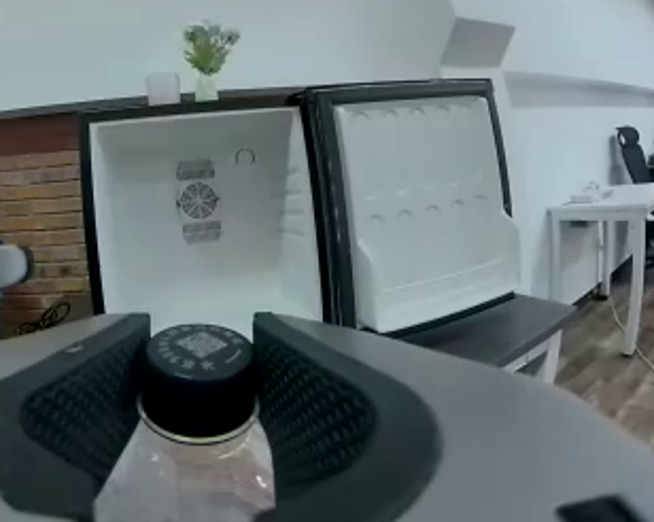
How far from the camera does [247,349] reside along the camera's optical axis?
0.342ft

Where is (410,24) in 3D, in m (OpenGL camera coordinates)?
(0.436, 0.957, -1.181)

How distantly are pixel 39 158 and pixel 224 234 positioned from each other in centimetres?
80.3

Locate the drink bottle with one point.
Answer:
(183,489)

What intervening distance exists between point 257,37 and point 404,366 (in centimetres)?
117.1

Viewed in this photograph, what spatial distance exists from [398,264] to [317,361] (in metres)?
0.528

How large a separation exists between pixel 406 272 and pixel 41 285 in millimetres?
1158

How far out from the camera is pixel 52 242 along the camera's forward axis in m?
0.866

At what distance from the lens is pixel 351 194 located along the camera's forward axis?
0.550 m

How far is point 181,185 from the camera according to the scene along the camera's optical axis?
66.7 centimetres

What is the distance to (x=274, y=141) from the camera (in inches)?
25.53

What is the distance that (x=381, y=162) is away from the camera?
56.6cm

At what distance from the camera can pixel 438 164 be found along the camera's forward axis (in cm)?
61.6

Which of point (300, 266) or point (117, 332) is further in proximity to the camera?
point (300, 266)

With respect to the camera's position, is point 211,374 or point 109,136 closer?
point 211,374

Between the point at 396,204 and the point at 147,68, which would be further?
the point at 147,68

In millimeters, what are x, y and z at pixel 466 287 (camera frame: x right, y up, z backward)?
(264, -57, -654)

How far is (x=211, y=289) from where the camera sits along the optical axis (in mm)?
745
